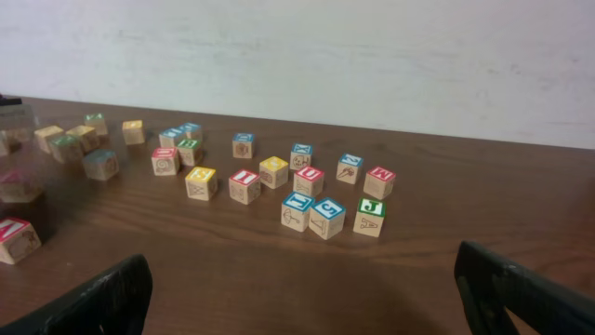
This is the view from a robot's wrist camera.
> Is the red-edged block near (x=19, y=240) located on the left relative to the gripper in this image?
Yes.
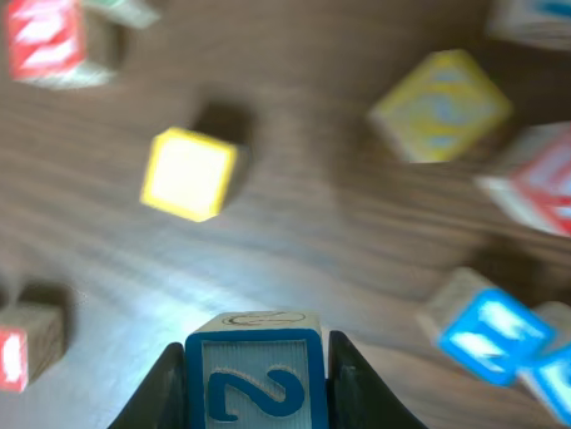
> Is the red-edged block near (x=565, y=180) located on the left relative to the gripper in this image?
No.
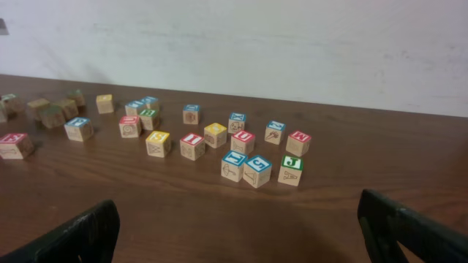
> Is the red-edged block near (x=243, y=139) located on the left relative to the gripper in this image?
No.
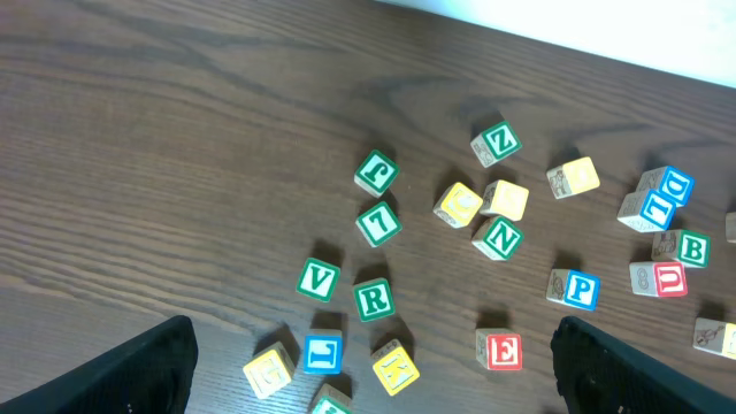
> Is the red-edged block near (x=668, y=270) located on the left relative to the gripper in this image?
No.
